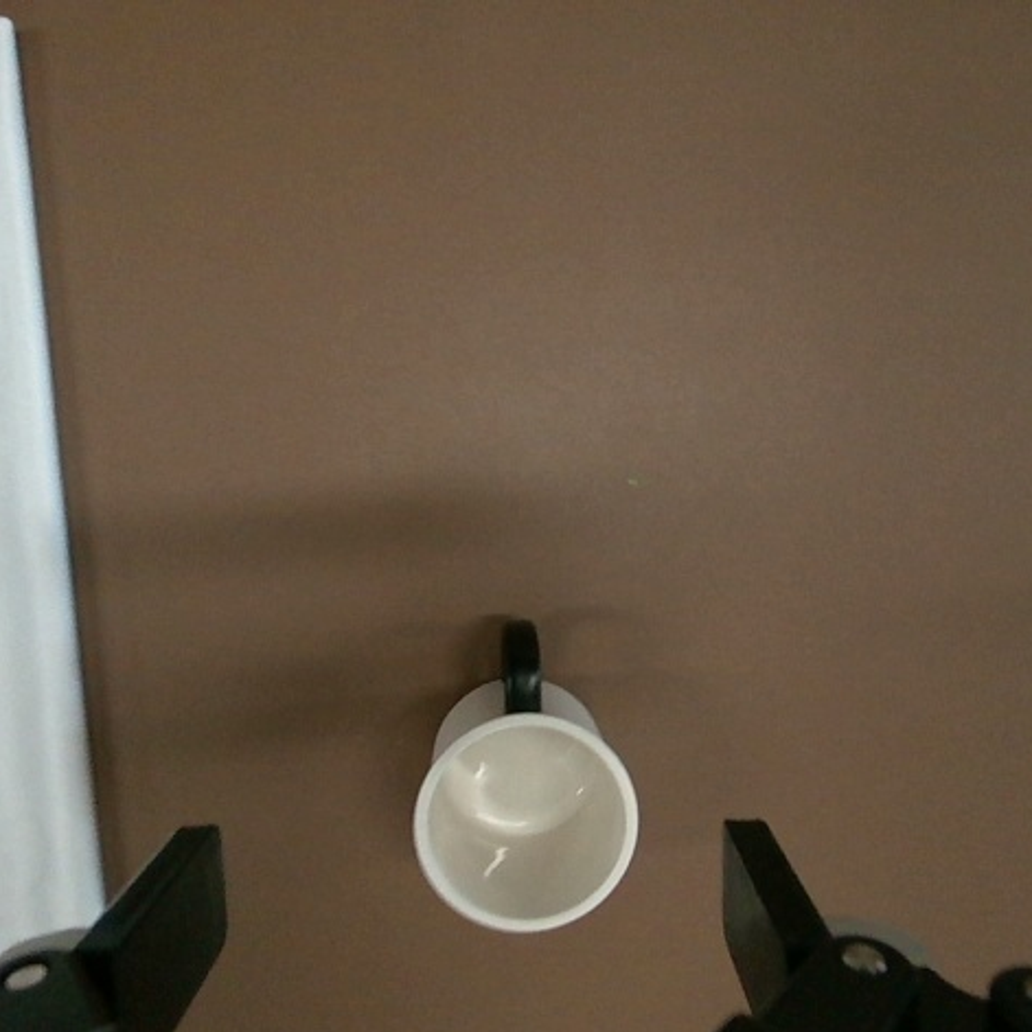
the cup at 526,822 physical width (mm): 91
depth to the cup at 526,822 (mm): 434
